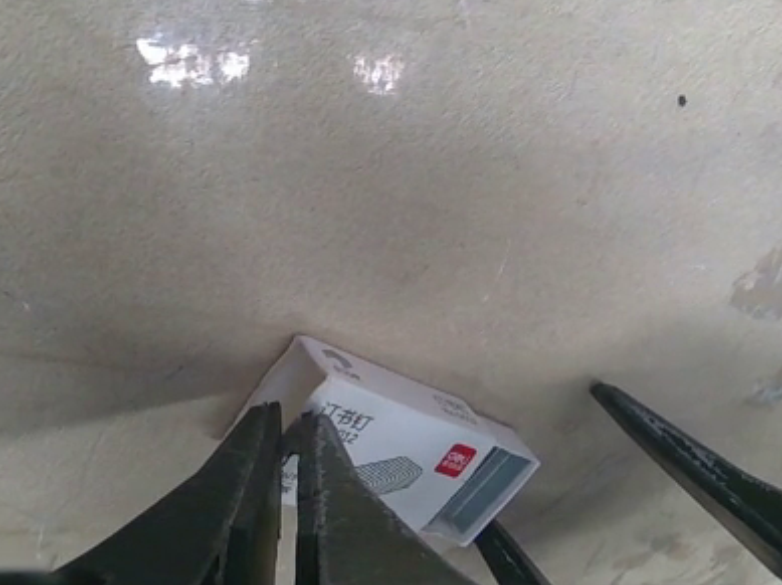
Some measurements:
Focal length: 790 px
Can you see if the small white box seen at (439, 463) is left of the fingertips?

no

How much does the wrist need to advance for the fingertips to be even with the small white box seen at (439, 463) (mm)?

7 mm

